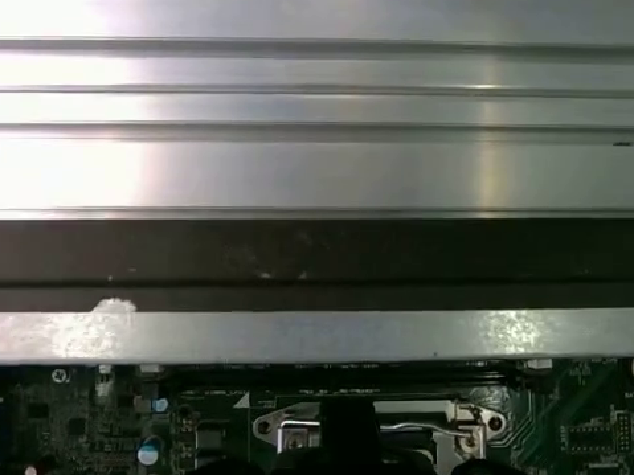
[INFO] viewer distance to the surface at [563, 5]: 24.9cm
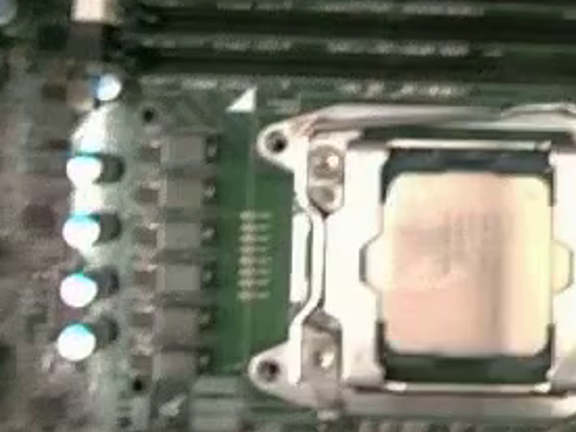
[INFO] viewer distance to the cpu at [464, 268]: 19.4cm
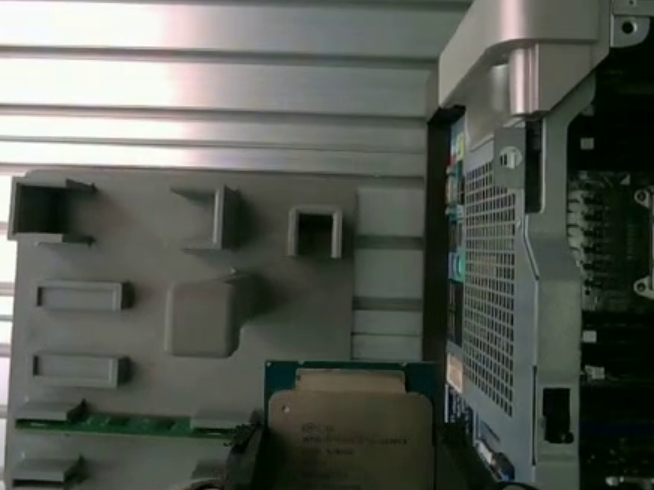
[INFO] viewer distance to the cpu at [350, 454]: 15.4cm
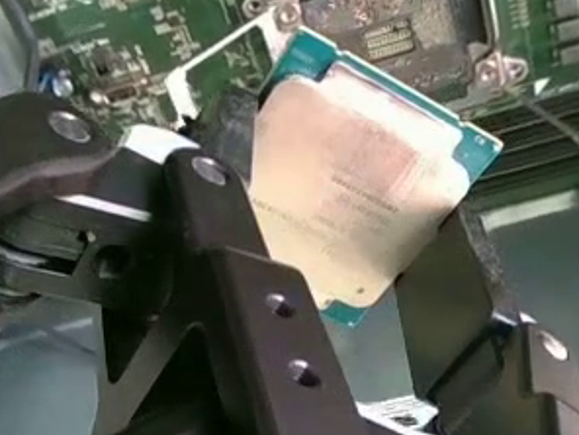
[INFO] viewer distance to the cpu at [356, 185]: 14.6cm
